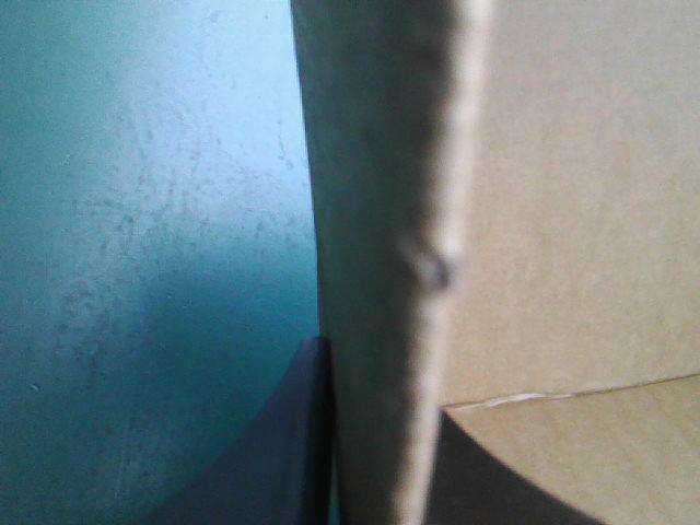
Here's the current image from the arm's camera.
Point column 59, row 304 — depth (centimetres)? Format: JSON
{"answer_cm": 27.9}

What depth does the camera see point column 190, row 108 at (centimetres)? Format: JSON
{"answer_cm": 32.1}

Quick one: depth of point column 242, row 200 (centimetres)? Format: JSON
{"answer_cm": 32.6}

